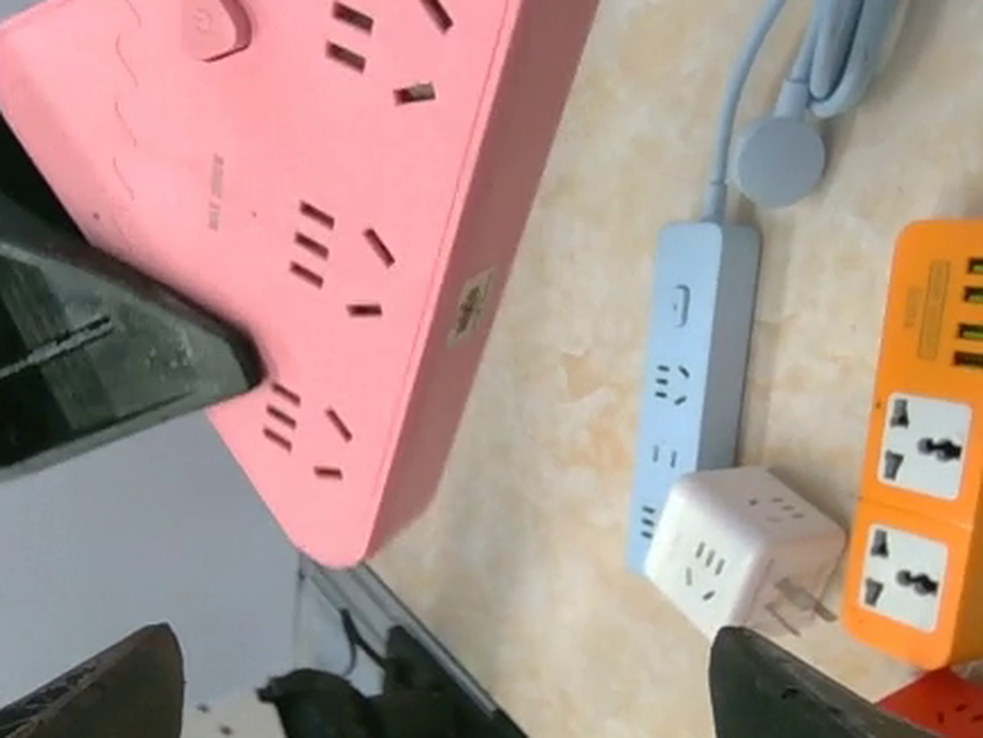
Prompt: Would shoving the adapter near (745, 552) leftward bring it closer to the middle of the picture?
(A) no (B) yes
Response: (B)

Prompt: Suppose the image is rotated 180 degrees. Which of the blue power strip or the adapter would end up nearer the top edge?
(A) the blue power strip (B) the adapter
Response: (B)

